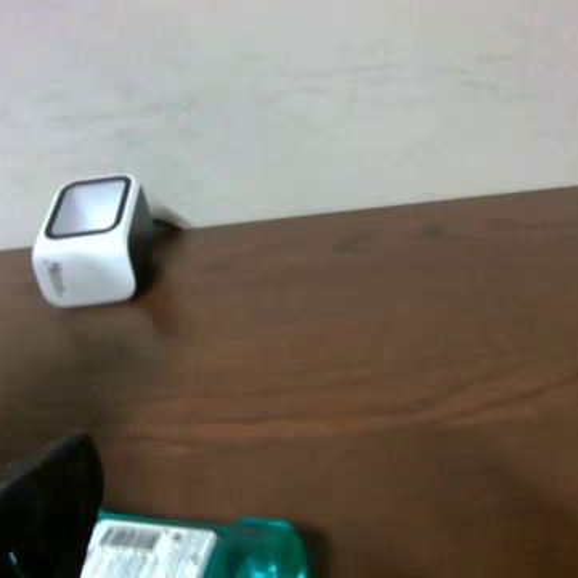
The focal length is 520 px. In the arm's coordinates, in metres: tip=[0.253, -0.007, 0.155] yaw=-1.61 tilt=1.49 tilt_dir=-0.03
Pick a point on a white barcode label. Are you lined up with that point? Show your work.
White barcode label: pixel (135, 551)
Spot straight below the gripper: below the picture
Error right in the picture ≈ -0.108 m
Error up in the picture ≈ 0.070 m
Picture right, in the arm's axes = (cos(yaw), sin(yaw)) = (cos(-1.61), sin(-1.61)) = (-0.039, -0.999)
Picture up, in the arm's axes = (-sin(yaw), cos(yaw)) = (0.999, -0.039)
Move = error right × picture right + error up × picture up = -0.108 × (-0.039, -0.999) + 0.070 × (0.999, -0.039) = (0.074, 0.105) m
Goal = tip + move = (0.253, -0.007) + (0.074, 0.105) = (0.327, 0.098) m
Length of the move = √(0.074² + 0.105²) = 0.128 m
Lined up (within 0.02 m)? 0.128 ≥ 0.02, so no
